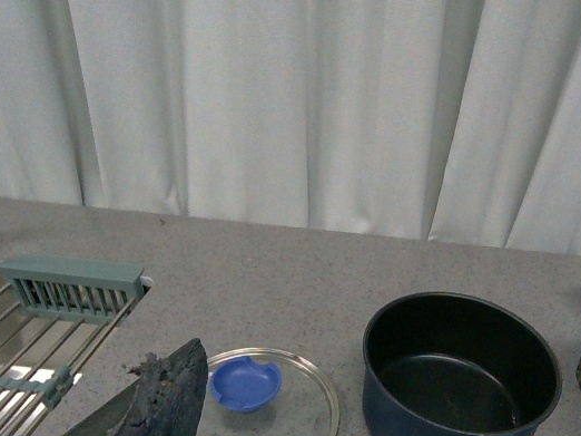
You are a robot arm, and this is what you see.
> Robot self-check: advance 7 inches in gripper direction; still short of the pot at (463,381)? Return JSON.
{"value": true}
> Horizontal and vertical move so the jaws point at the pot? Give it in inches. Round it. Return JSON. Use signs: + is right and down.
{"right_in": 4, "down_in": 10}
